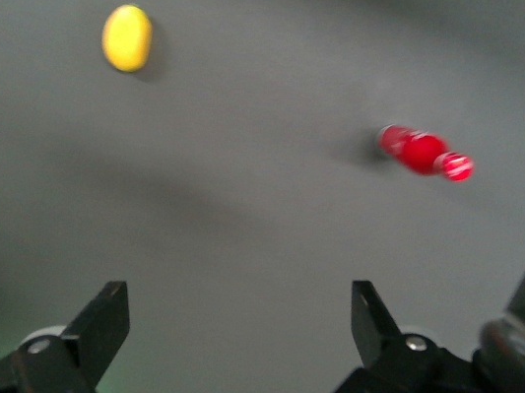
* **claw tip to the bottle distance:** 13.1 in
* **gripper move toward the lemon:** Left 6.4 in, up 6.3 in, forward 13.6 in
